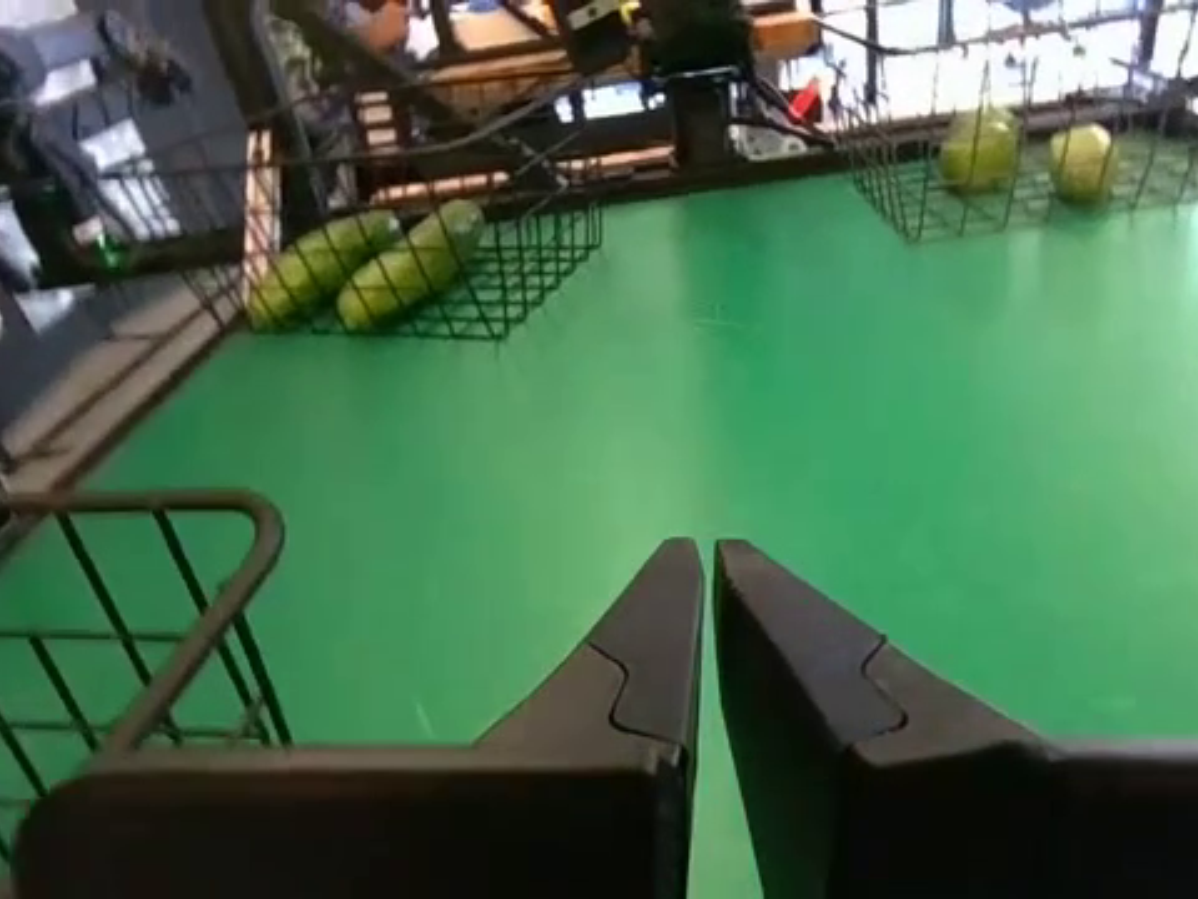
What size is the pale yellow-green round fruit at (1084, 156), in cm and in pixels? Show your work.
True span: about 5.4 cm
Opposite edges: (1084, 126), (1084, 203)
Span in the image = 203 - 126 = 77 px
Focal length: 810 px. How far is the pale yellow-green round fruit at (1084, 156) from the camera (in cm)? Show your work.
Distance from the camera = focal length * true span / span in the image = 810 * 5.4 / 77 = 56.8 cm
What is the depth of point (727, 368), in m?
0.440
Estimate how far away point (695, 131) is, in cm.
69.3
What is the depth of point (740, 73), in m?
0.663
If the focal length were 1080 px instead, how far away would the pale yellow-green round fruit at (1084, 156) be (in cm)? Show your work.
Distance from the camera = focal length * true span / span in the image = 1080 * 5.4 / 77 = 75.7 cm
